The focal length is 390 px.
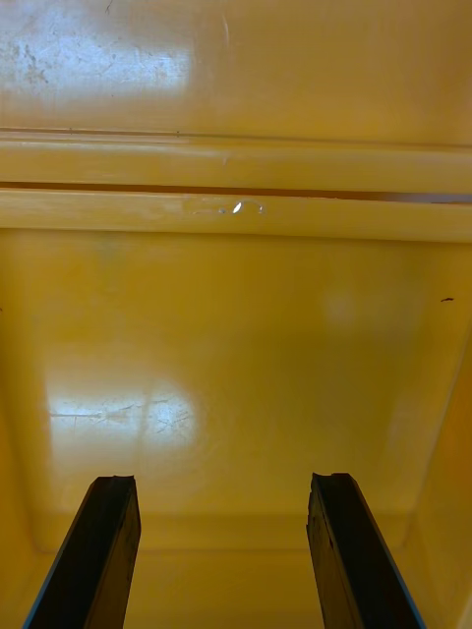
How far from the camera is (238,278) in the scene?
0.226 m

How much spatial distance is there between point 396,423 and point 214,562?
182 millimetres

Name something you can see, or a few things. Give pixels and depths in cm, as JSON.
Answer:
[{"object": "yellow bin", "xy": [237, 345], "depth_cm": 24.2}]

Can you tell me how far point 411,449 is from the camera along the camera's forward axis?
278mm

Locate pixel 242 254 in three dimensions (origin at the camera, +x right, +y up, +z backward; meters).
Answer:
(0.009, 0.029, -0.221)

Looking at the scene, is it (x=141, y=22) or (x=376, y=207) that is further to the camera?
(x=141, y=22)

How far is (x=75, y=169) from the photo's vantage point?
0.143 metres

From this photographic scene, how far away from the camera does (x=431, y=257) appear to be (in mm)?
224

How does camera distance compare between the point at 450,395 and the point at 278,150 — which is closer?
the point at 278,150

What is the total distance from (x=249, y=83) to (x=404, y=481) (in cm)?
29.0

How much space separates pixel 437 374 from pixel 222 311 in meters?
0.150

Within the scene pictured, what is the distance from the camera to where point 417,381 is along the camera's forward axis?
256 millimetres

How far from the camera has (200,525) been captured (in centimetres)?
29.9

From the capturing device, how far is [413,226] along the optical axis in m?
0.153

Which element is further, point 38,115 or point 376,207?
point 38,115

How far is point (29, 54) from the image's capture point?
0.598 ft

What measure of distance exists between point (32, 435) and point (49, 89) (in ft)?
0.706

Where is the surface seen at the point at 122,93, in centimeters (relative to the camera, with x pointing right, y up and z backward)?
(-5.1, 10.4, -18.9)
